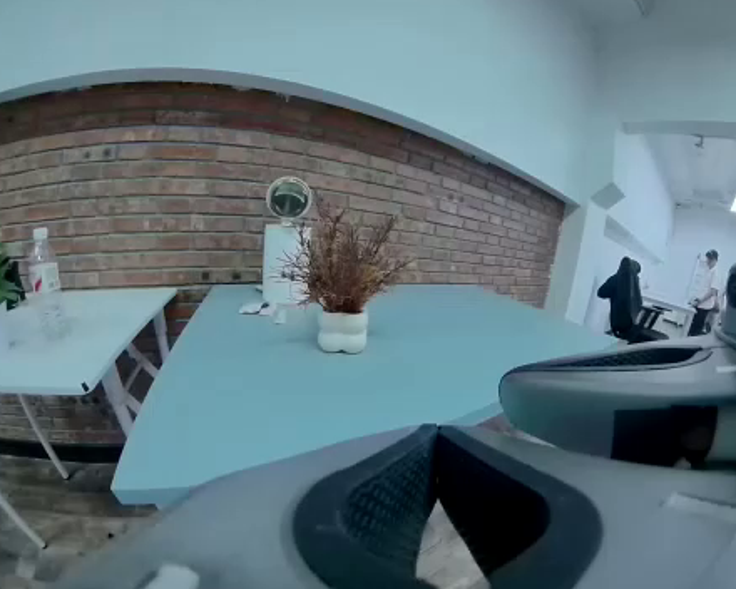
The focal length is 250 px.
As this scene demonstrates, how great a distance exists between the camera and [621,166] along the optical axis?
1133 mm

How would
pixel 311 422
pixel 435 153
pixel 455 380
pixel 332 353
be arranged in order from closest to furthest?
pixel 311 422
pixel 455 380
pixel 332 353
pixel 435 153

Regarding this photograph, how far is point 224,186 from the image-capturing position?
793 mm

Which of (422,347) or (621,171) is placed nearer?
(422,347)

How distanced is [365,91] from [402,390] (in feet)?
3.01

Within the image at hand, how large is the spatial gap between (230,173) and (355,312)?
0.70m

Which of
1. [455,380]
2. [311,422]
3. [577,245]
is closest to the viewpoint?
[311,422]

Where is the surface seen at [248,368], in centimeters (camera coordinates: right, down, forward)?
(-19.5, 11.6, 39.6)

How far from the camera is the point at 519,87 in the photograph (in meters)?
0.92

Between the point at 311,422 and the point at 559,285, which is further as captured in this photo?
the point at 559,285

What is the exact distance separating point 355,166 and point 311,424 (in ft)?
2.96

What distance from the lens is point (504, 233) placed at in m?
1.29

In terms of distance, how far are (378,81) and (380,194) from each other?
42.2 cm

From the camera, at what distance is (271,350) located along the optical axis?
459 mm

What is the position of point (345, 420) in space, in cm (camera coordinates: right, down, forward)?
(-3.3, 15.7, 30.0)

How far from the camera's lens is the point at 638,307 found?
1.58 meters

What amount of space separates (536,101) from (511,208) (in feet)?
2.08

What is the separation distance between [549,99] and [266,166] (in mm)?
1523

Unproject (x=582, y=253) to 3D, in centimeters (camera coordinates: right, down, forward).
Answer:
(154.1, -32.7, 140.6)

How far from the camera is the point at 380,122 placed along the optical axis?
90.1cm

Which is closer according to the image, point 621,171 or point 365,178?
point 365,178

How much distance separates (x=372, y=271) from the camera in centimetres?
41.1

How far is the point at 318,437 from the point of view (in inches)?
10.73
